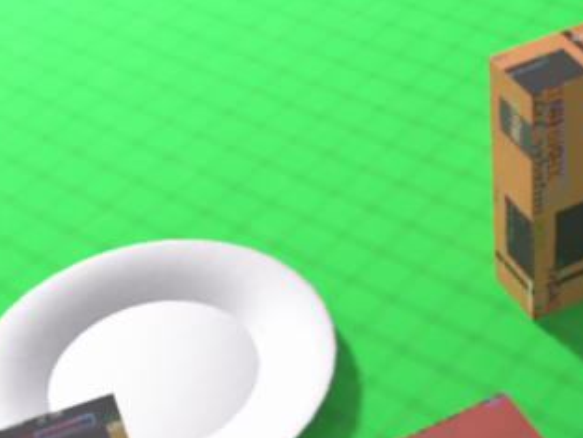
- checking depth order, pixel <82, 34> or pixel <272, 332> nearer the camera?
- Pixel <272, 332> is closer.
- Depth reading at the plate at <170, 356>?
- I'd estimate 101.3 centimetres.
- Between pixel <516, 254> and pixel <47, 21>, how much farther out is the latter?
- Pixel <47, 21> is 41.7 centimetres farther back.
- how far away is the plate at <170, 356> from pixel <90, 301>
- Roughly 8.9 centimetres in a straight line.
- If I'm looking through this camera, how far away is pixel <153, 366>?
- 100.8 centimetres or so.
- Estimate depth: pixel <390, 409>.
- Estimated at 95.3 centimetres.
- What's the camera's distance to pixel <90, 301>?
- Looks like 106.1 centimetres.
